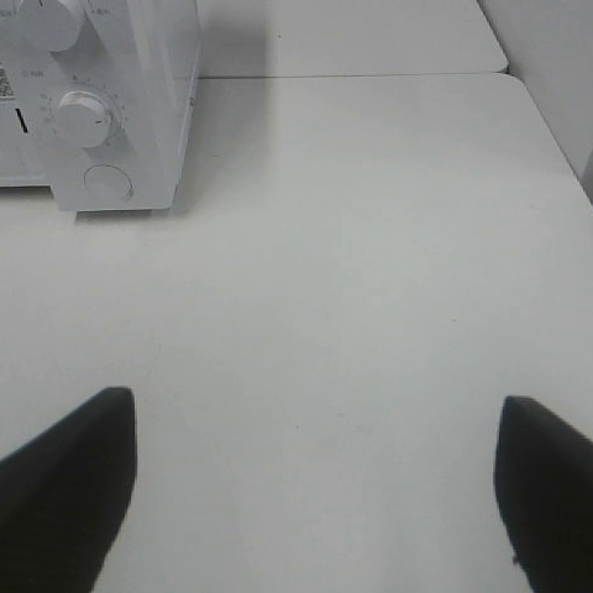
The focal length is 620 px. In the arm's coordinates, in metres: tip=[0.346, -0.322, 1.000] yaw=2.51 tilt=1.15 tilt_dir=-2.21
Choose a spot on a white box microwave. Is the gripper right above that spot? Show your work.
White box microwave: at (124, 113)
Spot straight below the gripper: below the image
Offset right in the image: about -0.132 m
Offset up in the image: about 0.331 m
Image right, in the arm's axes = (cos(yaw), sin(yaw)) = (cos(2.51), sin(2.51)) = (-0.807, 0.590)
Image up, in the arm's axes = (-sin(yaw), cos(yaw)) = (-0.590, -0.807)
Move = offset right * image right + offset up * image up = -0.132 * (-0.807, 0.590) + 0.331 * (-0.590, -0.807) = (-0.089, -0.345) m
Goal = tip + move = (0.346, -0.322) + (-0.089, -0.345) = (0.257, -0.667) m
Length of the move = sqrt((-0.089)^2 + (-0.345)^2) = 0.356 m
Lined up (within 0.02 m)? 0.356 >= 0.02, so no
